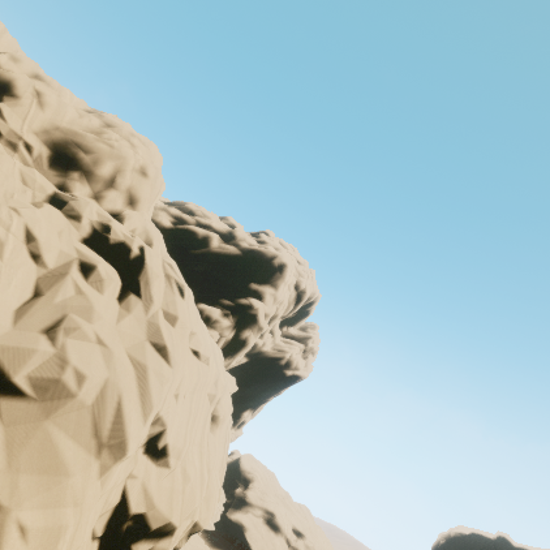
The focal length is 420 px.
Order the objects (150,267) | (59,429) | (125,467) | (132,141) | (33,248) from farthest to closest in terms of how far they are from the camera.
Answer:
1. (132,141)
2. (150,267)
3. (33,248)
4. (125,467)
5. (59,429)

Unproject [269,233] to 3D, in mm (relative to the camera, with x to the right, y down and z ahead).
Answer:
(-755, -4250, 47009)

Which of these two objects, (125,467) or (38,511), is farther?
(125,467)

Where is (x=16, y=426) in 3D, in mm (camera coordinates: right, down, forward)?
(-6785, 3998, 10337)

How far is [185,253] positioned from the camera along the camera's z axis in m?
35.9

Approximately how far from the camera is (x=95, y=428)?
38.0ft

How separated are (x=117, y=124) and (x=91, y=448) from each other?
23170 mm

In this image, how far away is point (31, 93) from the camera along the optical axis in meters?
23.1

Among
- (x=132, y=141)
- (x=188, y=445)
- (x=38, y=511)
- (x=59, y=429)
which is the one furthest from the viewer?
(x=132, y=141)

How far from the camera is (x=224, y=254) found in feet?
124

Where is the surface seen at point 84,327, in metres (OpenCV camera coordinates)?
(-6.28, 1.79, 13.38)

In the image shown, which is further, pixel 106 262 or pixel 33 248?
pixel 106 262

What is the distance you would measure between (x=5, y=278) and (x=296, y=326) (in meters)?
43.3

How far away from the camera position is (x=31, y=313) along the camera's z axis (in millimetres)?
12909

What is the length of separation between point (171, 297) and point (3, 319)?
7078mm

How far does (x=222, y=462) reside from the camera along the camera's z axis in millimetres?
20525

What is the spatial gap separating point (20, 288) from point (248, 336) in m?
25.4

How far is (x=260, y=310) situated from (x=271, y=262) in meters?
5.08

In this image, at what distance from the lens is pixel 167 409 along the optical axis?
15.0 meters

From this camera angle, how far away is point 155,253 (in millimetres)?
19785

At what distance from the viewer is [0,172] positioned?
58.3 feet

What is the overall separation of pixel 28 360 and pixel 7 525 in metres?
4.42

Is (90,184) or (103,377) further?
(90,184)
